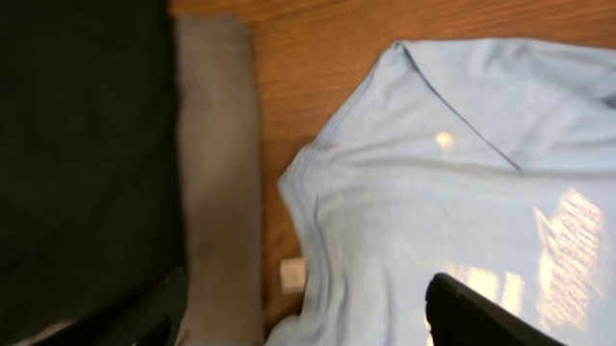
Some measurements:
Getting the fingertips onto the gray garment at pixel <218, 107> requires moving 72 mm to the left, 10 mm up and 177 mm forward.
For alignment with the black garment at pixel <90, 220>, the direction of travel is left.
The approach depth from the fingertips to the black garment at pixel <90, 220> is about 101 mm.
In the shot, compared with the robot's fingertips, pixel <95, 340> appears lower.
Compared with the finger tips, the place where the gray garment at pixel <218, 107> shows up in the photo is higher.
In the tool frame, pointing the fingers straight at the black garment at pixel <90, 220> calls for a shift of 145 mm to the left and 47 mm down.
